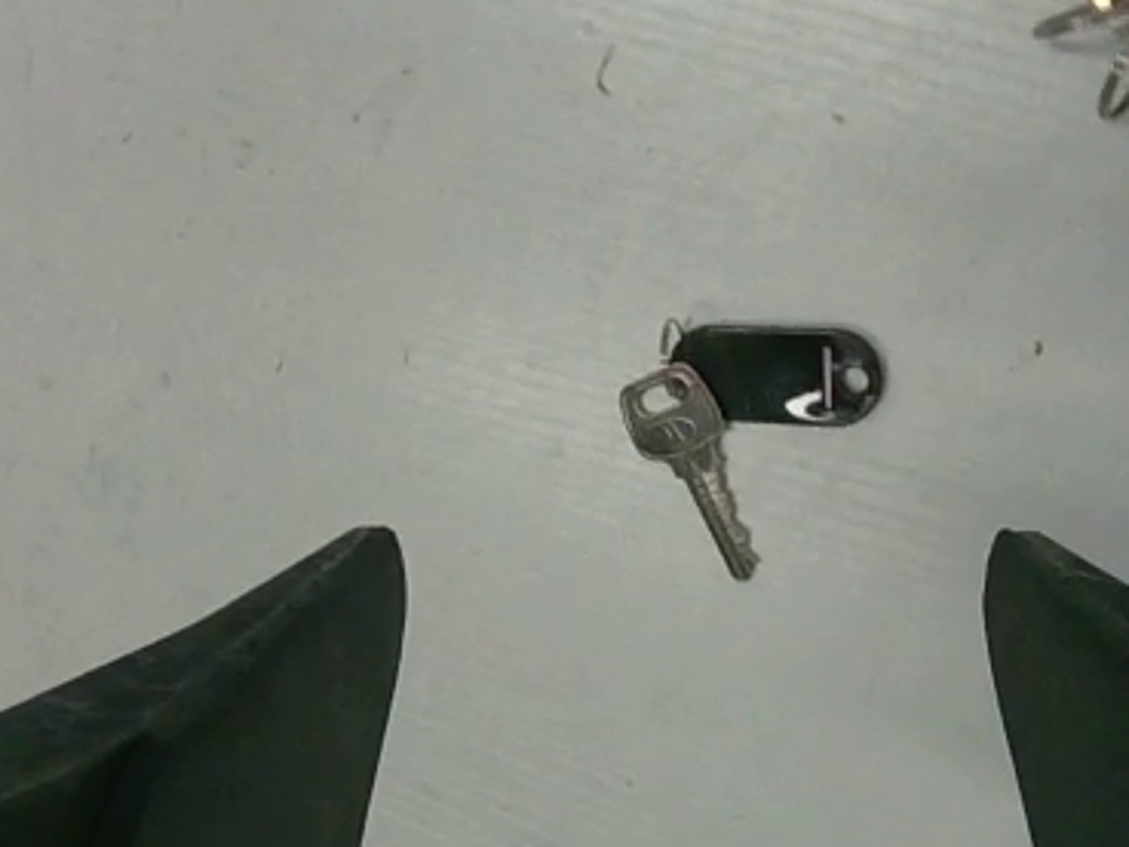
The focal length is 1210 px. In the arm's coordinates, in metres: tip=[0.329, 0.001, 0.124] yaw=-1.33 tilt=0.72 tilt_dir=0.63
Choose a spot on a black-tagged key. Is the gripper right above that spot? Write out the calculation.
Black-tagged key: pixel (771, 375)
Going straight down, the gripper lands at: (872, 384)
Error right in the picture: about -0.023 m
Error up in the picture: about 0.000 m
Picture right, in the arm's axes = (cos(yaw), sin(yaw)) = (cos(-1.33), sin(-1.33)) = (0.238, -0.971)
Picture up, in the arm's axes = (-sin(yaw), cos(yaw)) = (0.971, 0.238)
Move = error right * picture right + error up * picture up = -0.023 * (0.238, -0.971) + 0.000 * (0.971, 0.238) = (-0.005, 0.022) m
Goal = tip + move = (0.329, 0.001) + (-0.005, 0.022) = (0.324, 0.023) m
Length of the move = sqrt((-0.005)^2 + 0.022^2) = 0.023 m
Lined up (within 0.02 m)? 0.023 >= 0.02, so no
